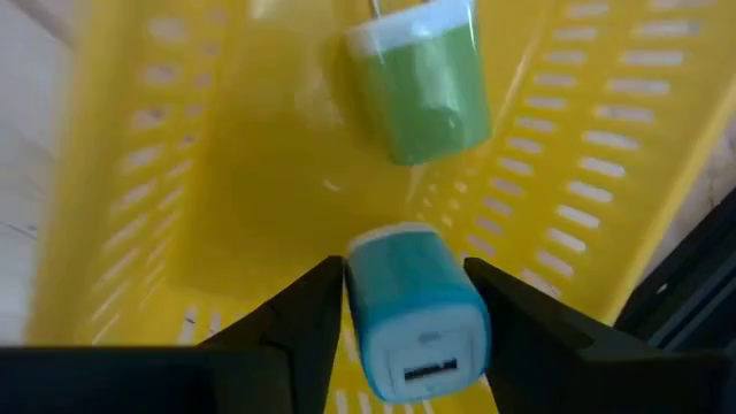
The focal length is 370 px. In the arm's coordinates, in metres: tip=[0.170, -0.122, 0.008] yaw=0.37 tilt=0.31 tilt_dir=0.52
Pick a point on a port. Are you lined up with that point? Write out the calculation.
Port: at (418, 373)
Spot straight below the gripper: (404, 272)
Offset right in the image ~ -0.010 m, after correcting for the viewing angle (in raw pixels, the point is right of the landing spot)
Offset up in the image ~ -0.007 m
Image right, in the arm's axes = (cos(yaw), sin(yaw)) = (cos(0.37), sin(0.37)) = (0.932, 0.362)
Image up, in the arm's axes = (-sin(yaw), cos(yaw)) = (-0.362, 0.932)
Move = offset right * image right + offset up * image up = -0.010 * (0.932, 0.362) + (-0.007) * (-0.362, 0.932) = (-0.007, -0.010) m
Target = tip + move = (0.170, -0.122) + (-0.007, -0.010) = (0.163, -0.132) m
Distance to move = sqrt((-0.007)**2 + (-0.010)**2) = 0.012 m
Lined up (within 0.02 m)? 0.012 < 0.02, so yes
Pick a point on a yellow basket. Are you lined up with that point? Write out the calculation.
Yellow basket: at (228, 174)
Spot straight below the gripper: (404, 272)
Offset right in the image ~ -0.046 m
Offset up in the image ~ 0.028 m
Image right, in the arm's axes = (cos(yaw), sin(yaw)) = (cos(0.37), sin(0.37)) = (0.932, 0.362)
Image up, in the arm's axes = (-sin(yaw), cos(yaw)) = (-0.362, 0.932)
Move = offset right * image right + offset up * image up = -0.046 * (0.932, 0.362) + 0.028 * (-0.362, 0.932) = (-0.053, 0.009) m
Target = tip + move = (0.170, -0.122) + (-0.053, 0.009) = (0.117, -0.113) m
Distance to move = sqrt((-0.053)**2 + 0.009**2) = 0.054 m
Lined up (within 0.02 m)? 0.054 >= 0.02, so no
